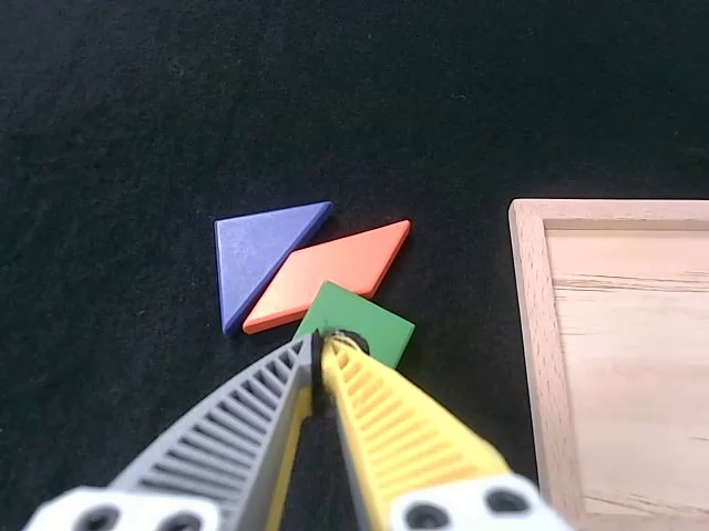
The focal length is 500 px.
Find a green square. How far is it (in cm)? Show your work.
Pixel: (359, 323)
Edge pixels: (309, 308), (402, 352)
Apparent span = √((402 − 309)² + (352 − 308)²) = 103 px
True span ≈ 3.4 cm
Depth = focal length × true span / apparent span = 500 × 3.4 / 103 = 16.5 cm
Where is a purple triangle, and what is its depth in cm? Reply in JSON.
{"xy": [258, 253], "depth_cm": 18.7}
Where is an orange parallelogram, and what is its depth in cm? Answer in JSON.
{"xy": [328, 274], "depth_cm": 18.3}
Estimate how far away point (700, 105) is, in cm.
22.1
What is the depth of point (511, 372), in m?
0.175
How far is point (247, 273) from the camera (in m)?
0.184
